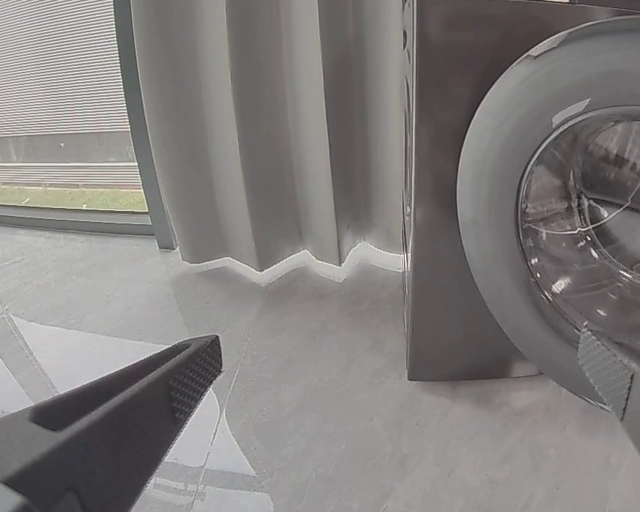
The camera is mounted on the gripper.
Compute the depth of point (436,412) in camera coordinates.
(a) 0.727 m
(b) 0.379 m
a
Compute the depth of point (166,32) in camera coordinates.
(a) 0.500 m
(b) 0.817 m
b
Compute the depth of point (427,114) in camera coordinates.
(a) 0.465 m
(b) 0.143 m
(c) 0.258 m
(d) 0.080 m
a
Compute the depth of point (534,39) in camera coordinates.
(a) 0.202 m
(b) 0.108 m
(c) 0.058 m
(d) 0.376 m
d
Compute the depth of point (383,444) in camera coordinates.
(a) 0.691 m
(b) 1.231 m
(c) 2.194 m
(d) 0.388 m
a
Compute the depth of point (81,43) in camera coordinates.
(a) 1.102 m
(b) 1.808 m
a
